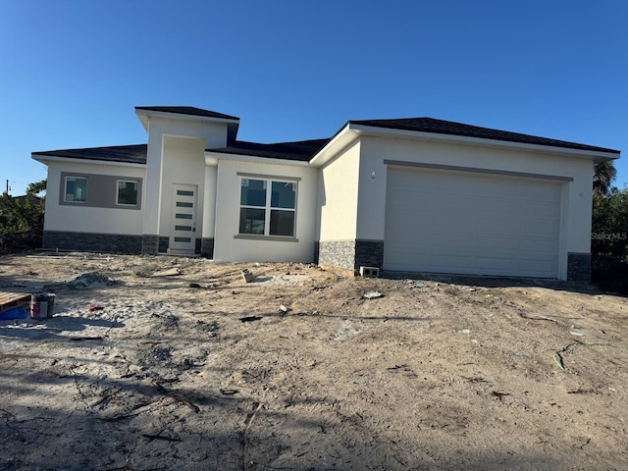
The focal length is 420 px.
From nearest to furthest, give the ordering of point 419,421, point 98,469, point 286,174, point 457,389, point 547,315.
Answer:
point 98,469, point 419,421, point 457,389, point 547,315, point 286,174

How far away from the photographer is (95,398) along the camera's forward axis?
3.83 m

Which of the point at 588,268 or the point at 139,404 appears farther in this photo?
the point at 588,268

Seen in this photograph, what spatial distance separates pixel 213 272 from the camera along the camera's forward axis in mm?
11430

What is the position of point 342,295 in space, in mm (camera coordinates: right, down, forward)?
(555, 1156, 8055)

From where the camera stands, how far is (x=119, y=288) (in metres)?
9.00

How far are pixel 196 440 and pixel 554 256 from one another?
1094cm

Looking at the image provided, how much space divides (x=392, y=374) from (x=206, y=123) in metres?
13.6

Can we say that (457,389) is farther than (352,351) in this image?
No

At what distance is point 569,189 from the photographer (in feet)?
36.6

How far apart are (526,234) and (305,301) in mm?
6760

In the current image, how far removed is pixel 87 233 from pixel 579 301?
1692cm

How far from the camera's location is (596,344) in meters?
5.78

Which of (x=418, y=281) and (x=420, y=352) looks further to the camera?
(x=418, y=281)

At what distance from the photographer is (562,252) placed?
11.2 m

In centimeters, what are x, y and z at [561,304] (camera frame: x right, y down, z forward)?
(470, 131, 797)

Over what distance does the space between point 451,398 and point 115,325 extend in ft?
15.6

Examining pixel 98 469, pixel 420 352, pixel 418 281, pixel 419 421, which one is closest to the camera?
pixel 98 469

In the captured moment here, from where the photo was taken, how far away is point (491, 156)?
1078 cm

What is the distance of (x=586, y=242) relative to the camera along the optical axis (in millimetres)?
11250

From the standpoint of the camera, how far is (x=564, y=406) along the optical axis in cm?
404

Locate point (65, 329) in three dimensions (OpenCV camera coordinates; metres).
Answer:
(-3.49, 1.31, 5.89)

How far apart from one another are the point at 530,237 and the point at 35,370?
36.3 feet
